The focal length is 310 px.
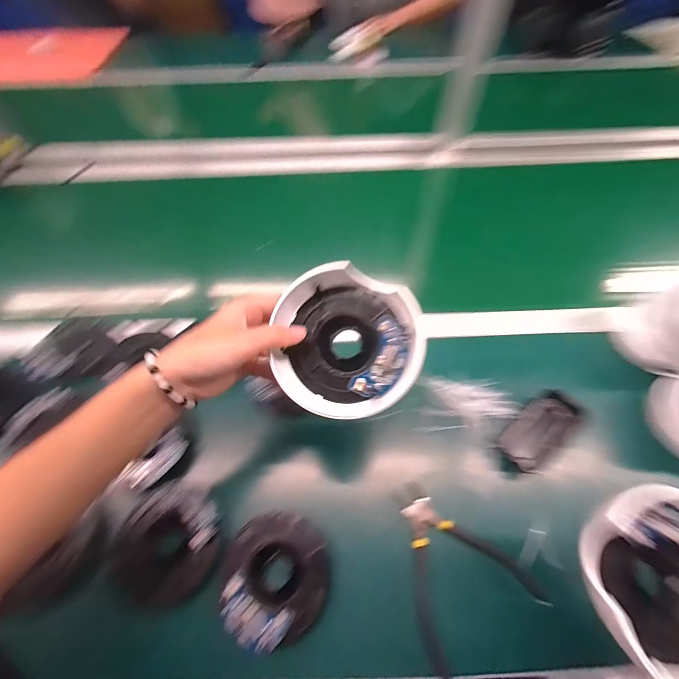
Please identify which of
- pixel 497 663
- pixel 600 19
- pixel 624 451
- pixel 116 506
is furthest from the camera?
pixel 600 19

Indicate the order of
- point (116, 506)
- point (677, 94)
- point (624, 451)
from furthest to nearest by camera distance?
point (677, 94) → point (624, 451) → point (116, 506)

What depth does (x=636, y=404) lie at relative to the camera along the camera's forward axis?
0.398m

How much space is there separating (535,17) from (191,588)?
65.08 inches

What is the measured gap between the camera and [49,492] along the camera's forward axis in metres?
0.206

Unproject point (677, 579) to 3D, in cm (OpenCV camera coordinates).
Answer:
(24.4, 17.3, 22.4)

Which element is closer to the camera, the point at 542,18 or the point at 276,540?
the point at 276,540

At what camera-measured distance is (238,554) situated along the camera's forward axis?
309mm

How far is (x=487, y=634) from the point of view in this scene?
0.285m

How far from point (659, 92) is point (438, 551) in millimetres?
1815

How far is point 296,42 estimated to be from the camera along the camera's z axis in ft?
3.355

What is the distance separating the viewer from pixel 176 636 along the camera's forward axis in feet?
0.961

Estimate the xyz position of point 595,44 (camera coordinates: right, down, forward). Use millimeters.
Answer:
(809, -932, 982)

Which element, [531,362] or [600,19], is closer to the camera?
[531,362]

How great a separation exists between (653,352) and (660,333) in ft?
0.084

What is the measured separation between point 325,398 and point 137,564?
0.264m

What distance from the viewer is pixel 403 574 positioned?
0.308 meters

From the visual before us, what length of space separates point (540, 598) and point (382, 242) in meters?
0.892

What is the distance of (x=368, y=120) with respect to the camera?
1400 mm

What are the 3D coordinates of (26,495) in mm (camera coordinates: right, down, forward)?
(-203, 101, 202)

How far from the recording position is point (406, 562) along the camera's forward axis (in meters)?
0.311

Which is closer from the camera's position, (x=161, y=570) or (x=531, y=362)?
(x=161, y=570)

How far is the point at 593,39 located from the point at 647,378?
1288 mm
